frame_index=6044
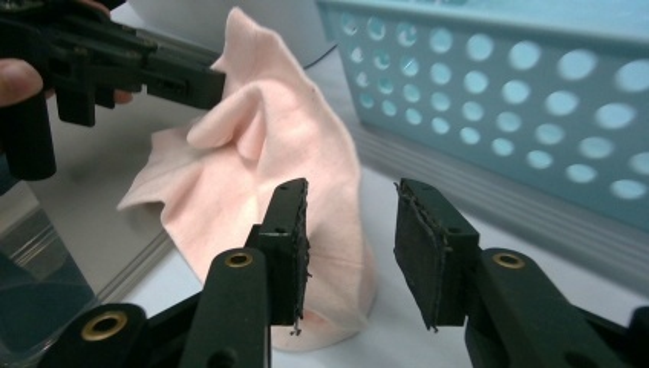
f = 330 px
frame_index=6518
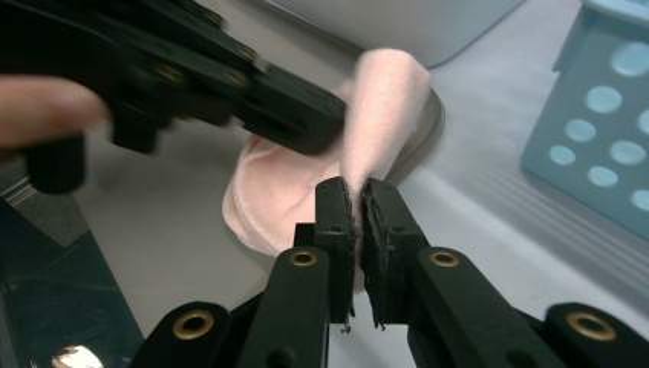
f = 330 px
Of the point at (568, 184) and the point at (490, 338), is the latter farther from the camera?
No
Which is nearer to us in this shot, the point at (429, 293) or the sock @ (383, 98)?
point at (429, 293)
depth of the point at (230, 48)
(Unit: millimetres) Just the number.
128
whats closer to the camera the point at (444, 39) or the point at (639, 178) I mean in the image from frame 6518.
point at (639, 178)
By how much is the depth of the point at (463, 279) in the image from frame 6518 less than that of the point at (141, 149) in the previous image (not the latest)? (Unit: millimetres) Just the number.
186
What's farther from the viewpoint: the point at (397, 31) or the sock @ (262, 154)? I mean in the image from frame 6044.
sock @ (262, 154)
